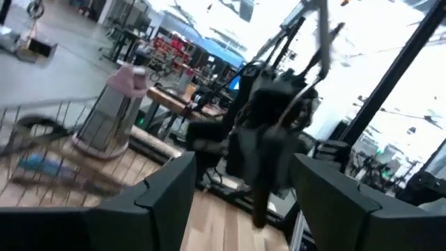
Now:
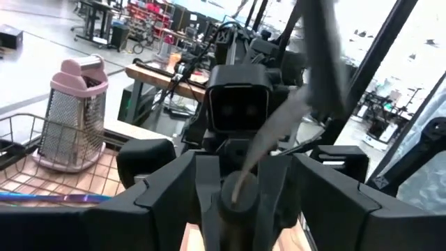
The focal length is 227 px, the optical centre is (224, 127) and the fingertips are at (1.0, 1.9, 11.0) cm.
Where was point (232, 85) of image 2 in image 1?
[271, 92]
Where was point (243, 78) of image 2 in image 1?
[279, 89]
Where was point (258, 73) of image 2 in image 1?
[290, 88]
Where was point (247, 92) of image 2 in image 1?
[279, 98]
